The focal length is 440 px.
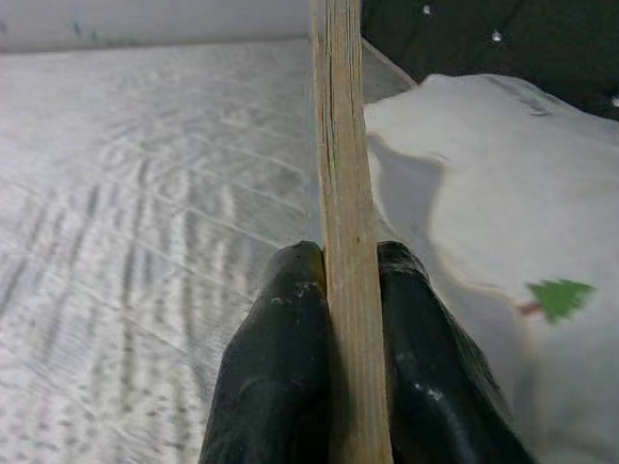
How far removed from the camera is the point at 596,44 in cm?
59.1

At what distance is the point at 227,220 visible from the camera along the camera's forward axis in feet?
2.111

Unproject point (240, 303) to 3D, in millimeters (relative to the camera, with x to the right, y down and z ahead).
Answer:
(-82, 85, 516)

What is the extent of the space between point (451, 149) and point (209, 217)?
1.163ft

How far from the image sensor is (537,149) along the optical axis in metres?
0.468

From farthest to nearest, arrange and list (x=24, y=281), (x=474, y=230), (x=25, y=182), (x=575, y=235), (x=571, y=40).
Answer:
(x=25, y=182), (x=571, y=40), (x=24, y=281), (x=474, y=230), (x=575, y=235)

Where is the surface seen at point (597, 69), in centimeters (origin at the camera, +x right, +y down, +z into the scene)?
(39.7, -22.4, 59.5)

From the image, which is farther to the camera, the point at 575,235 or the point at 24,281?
the point at 24,281

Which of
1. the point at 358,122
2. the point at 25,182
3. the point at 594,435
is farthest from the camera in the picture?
the point at 25,182

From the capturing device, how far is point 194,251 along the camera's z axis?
1.929ft

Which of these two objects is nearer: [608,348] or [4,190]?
[608,348]

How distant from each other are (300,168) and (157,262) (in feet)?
1.016

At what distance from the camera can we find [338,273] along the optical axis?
7.2cm

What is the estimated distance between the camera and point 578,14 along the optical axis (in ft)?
2.002

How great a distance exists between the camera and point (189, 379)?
43.5 centimetres

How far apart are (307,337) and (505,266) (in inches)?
15.30

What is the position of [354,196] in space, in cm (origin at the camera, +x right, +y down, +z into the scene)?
(0.8, -0.6, 7.9)

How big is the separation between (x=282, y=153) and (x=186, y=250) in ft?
0.988

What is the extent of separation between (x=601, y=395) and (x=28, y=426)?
1.611 feet

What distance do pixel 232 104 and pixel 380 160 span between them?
1.627 ft

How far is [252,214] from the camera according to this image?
0.655m

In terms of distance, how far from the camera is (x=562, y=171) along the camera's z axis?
437 millimetres

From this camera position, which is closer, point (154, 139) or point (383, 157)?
point (383, 157)
